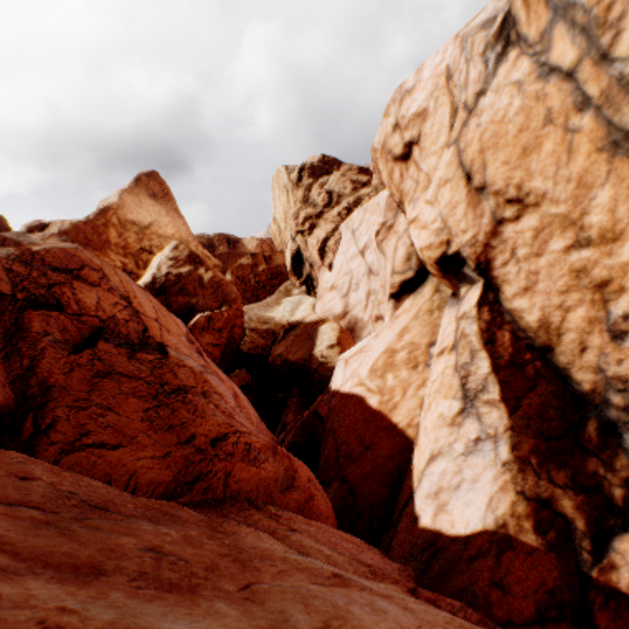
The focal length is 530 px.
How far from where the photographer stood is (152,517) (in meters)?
8.27

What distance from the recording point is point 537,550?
12694 millimetres

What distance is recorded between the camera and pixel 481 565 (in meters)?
12.4

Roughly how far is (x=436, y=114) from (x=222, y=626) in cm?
1783

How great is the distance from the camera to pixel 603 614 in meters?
11.9

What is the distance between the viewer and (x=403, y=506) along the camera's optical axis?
16472 mm

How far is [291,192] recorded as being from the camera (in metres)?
58.8

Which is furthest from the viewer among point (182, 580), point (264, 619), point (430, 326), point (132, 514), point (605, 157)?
point (430, 326)

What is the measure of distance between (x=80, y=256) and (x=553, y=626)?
19.7m

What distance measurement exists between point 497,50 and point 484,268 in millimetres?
5876

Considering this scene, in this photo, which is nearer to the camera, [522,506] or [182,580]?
[182,580]

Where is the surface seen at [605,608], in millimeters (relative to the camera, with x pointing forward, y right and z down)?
(12047, 6520, 6703)

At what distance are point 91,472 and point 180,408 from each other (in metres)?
4.06

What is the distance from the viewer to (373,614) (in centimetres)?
631

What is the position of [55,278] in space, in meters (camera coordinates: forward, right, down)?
(18.83, -9.60, -1.29)

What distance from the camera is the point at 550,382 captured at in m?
15.4

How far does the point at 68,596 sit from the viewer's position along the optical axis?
4.52m

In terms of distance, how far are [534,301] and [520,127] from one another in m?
4.65

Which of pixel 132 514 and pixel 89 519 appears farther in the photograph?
pixel 132 514

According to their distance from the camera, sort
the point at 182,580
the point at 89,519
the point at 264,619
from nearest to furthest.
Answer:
1. the point at 264,619
2. the point at 182,580
3. the point at 89,519

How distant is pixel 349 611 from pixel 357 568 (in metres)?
4.34

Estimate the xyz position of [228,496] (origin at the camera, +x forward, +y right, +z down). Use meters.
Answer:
(13.13, -2.25, 4.73)
